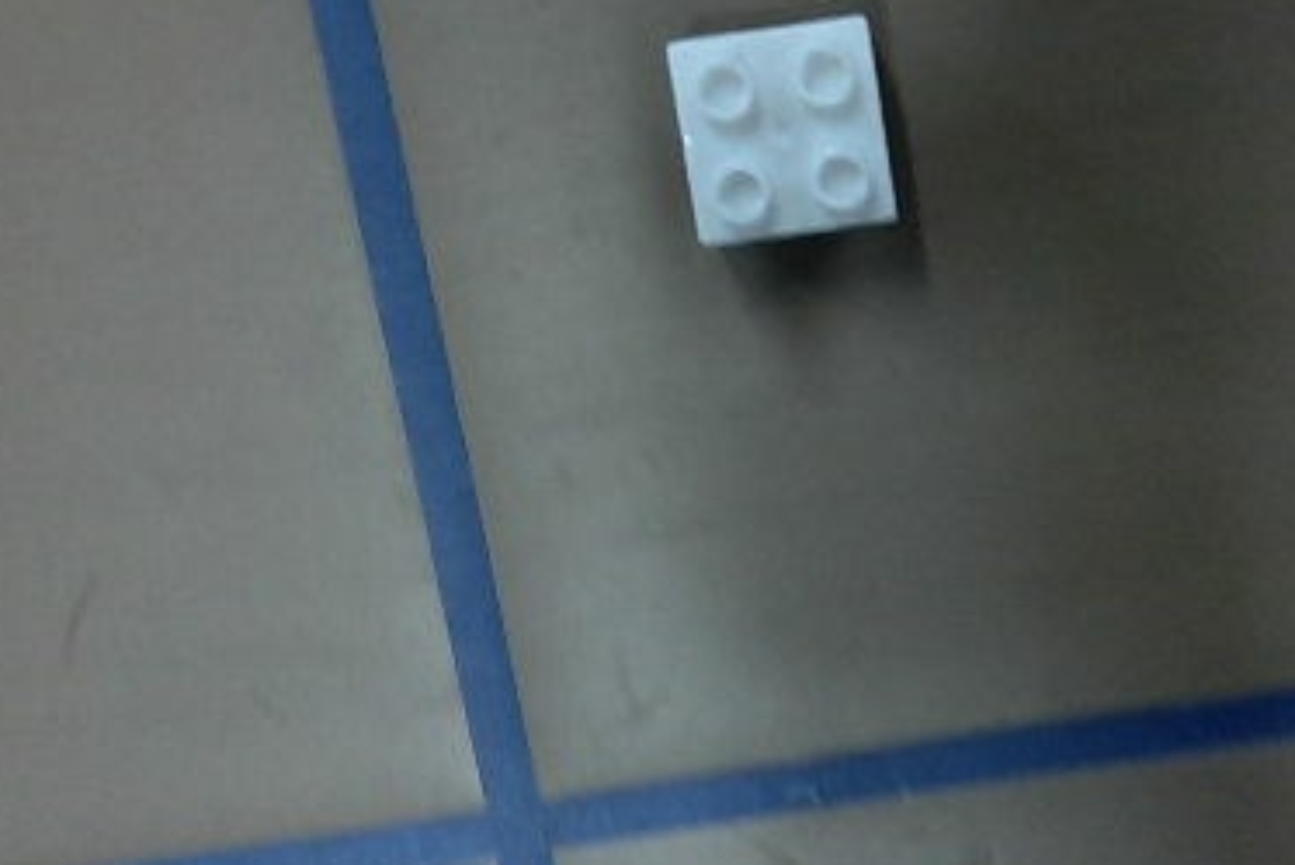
width of the white block: 0.033m
the white block camera depth: 0.263m
